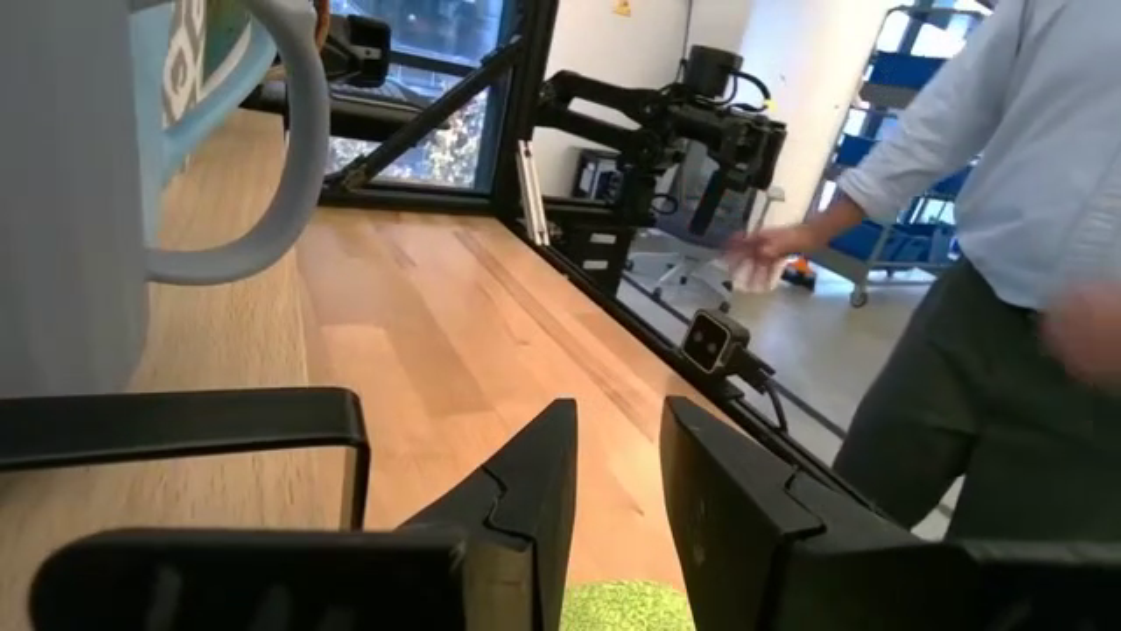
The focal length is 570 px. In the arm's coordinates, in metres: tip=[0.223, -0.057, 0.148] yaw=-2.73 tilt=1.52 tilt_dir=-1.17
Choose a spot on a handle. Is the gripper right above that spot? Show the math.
Handle: pixel (232, 262)
Spot straight below the gripper: below the image
Offset right in the image ≈ -0.083 m
Offset up in the image ≈ 0.019 m
Image right, in the arm's axes = (cos(yaw), sin(yaw)) = (cos(-2.73), sin(-2.73)) = (-0.916, -0.400)
Image up, in the arm's axes = (-sin(yaw), cos(yaw)) = (0.400, -0.916)
Move = offset right × image right + offset up × image up = -0.083 × (-0.916, -0.400) + 0.019 × (0.400, -0.916) = (0.084, 0.016) m
Target = tip + move = (0.223, -0.057) + (0.084, 0.016) = (0.307, -0.041) m
Length of the move = √(0.084² + 0.016²) = 0.086 m
Lined up (within 0.02 m)? 0.086 ≥ 0.02, so no
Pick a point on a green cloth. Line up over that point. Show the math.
Green cloth: pixel (620, 605)
Spot straight below the gripper: below the image
Offset right in the image ≈ 0.043 m
Offset up in the image ≈ 0.079 m
Image right, in the arm's axes = (cos(yaw), sin(yaw)) = (cos(-2.73), sin(-2.73)) = (-0.916, -0.400)
Image up, in the arm's axes = (-sin(yaw), cos(yaw)) = (0.400, -0.916)
Move = offset right × image right + offset up × image up = 0.043 × (-0.916, -0.400) + 0.079 × (0.400, -0.916) = (-0.008, -0.090) m
Target = tip + move = (0.223, -0.057) + (-0.008, -0.090) = (0.215, -0.147) m
Length of the move = √((-0.008)² + (-0.090)²) = 0.090 m
Lined up before moving (within 0.02 m)? 0.090 ≥ 0.02, so no
